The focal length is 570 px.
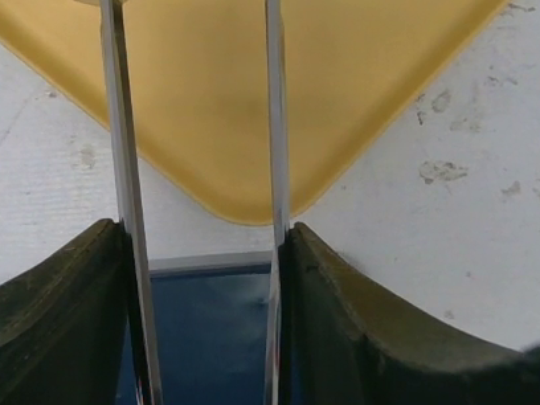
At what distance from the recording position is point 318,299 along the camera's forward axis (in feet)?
0.313

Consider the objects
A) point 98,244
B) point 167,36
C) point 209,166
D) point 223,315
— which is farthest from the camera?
point 223,315

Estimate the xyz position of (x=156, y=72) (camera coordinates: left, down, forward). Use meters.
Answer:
(0.048, -0.055, 0.238)

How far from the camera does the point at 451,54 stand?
23.9 centimetres

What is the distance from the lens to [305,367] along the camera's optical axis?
0.110 meters

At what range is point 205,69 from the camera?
23.9 cm

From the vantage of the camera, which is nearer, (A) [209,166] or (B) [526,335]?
(A) [209,166]

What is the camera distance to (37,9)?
22.4cm

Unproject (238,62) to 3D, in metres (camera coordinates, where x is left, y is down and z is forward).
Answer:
(0.014, -0.059, 0.240)

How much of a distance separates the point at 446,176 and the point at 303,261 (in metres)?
0.171

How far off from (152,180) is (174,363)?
94 mm

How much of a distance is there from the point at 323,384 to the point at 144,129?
17.8cm

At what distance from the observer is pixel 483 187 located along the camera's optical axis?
27.2 centimetres

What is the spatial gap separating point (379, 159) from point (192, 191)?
0.085 metres

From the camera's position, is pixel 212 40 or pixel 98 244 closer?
pixel 98 244

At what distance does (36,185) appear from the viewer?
25.2 cm

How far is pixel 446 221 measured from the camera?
276 mm

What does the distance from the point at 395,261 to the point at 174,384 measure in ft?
0.409

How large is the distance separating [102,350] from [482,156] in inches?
8.10

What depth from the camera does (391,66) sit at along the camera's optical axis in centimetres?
24.6

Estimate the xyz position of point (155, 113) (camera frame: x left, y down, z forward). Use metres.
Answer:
(0.050, -0.039, 0.244)

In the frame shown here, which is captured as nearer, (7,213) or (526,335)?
(7,213)

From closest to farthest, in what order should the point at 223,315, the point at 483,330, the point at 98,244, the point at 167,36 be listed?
the point at 98,244 < the point at 167,36 < the point at 223,315 < the point at 483,330
